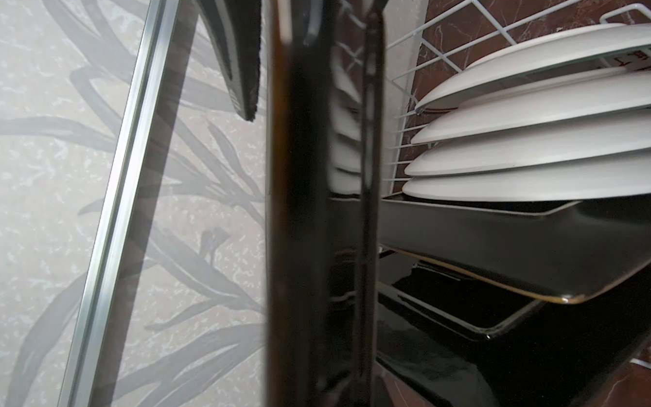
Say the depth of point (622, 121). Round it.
Approx. 6 inches.
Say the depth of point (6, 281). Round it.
Approx. 15 inches.
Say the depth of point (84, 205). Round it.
Approx. 16 inches.
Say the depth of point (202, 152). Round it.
Approx. 19 inches.
